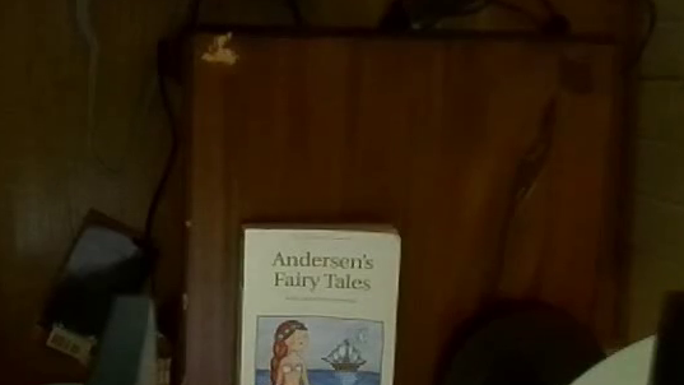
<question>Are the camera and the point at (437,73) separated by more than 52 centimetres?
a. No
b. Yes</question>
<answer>b.</answer>
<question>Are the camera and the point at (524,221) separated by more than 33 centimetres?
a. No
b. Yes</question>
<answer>b.</answer>
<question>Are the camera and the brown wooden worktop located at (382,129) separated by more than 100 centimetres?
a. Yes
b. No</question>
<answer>b.</answer>
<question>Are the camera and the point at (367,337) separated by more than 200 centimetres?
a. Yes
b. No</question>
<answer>b.</answer>
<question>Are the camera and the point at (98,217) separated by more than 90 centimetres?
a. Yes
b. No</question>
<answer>a.</answer>
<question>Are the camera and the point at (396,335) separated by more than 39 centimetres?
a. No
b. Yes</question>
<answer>b.</answer>
